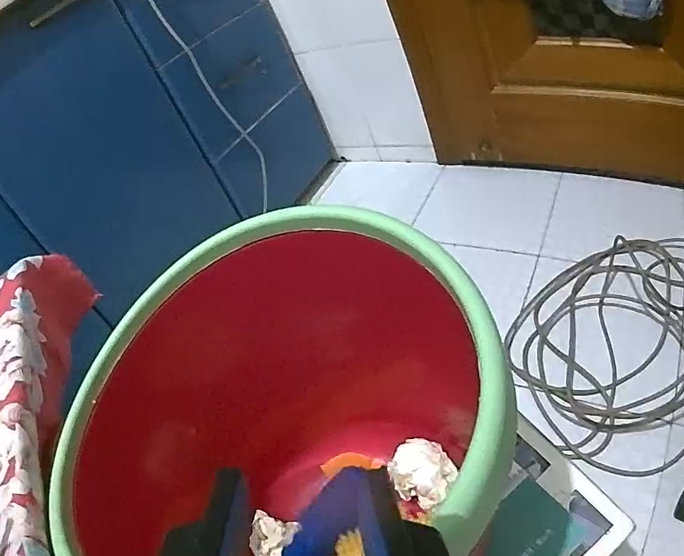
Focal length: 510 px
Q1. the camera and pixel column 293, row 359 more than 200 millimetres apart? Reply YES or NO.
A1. YES

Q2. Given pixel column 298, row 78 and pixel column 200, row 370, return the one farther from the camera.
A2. pixel column 298, row 78

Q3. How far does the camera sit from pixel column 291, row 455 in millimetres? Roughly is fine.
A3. 437 millimetres

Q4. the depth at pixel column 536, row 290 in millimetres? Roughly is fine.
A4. 892 millimetres

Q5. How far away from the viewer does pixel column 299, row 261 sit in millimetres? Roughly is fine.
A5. 317 millimetres

